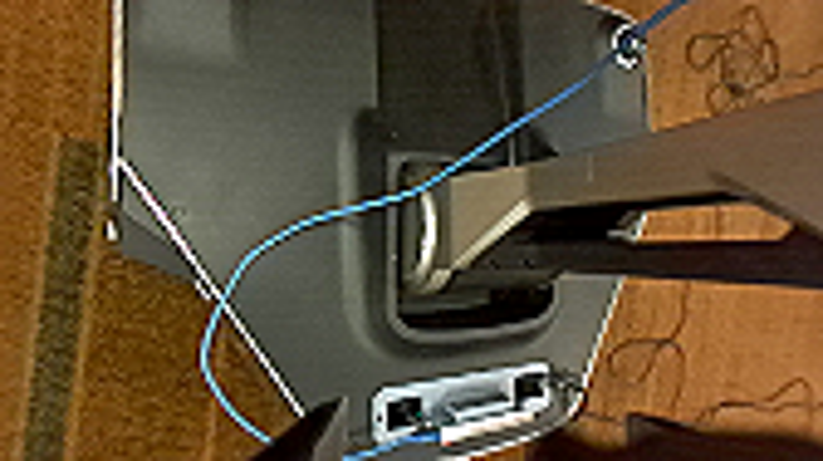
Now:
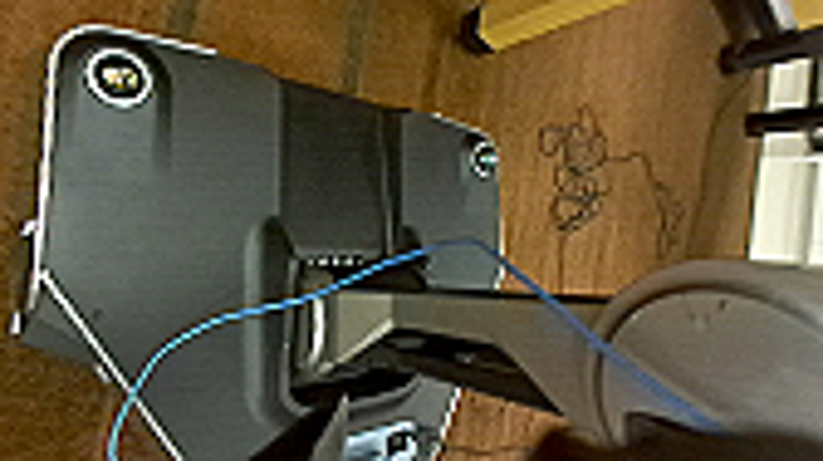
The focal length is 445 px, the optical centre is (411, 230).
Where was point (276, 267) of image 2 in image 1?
[374, 163]
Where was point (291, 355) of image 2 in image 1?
[397, 268]
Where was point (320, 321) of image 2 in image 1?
[430, 218]
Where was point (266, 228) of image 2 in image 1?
[360, 121]
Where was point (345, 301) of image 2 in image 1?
[461, 184]
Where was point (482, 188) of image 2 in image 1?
[626, 83]
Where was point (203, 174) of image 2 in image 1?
[286, 53]
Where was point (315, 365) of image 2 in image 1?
[427, 273]
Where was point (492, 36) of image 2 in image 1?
out of view
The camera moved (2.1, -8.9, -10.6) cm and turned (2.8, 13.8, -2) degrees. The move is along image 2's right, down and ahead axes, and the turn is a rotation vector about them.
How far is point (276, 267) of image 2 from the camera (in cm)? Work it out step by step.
Match in image 1: (374, 163)
Lens distortion: small
Without the rotation = (374, 163) rotated by (-2.8, -13.8, 2) degrees = (264, 179)
Shift in y = 179 - 267 = -88 px
Pixels from centre = 179 - 230 = -51 px
Depth = (focal length * move down - pixels from centre * move ahead) / shift = (445 * (-8.9) - (-51) * (-10.6)) / (-88) = (-3960.5 - 540.6) / (-88) = -4501.1 / (-88) = 51.1 cm
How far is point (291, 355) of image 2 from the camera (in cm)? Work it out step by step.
Match in image 1: (397, 268)
Lens distortion: small
Without the rotation = (397, 268) rotated by (-2.8, -13.8, 2) degrees = (285, 290)
Shift in y = 290 - 355 = -65 px
Pixels from centre = 290 - 230 = 60 px
Depth = (focal length * move down - pixels from centre * move ahead) / shift = (445 * (-8.9) - 60 * (-10.6)) / (-65) = (-3960.5 - (-636)) / (-65) = -3324.5 / (-65) = 51.1 cm
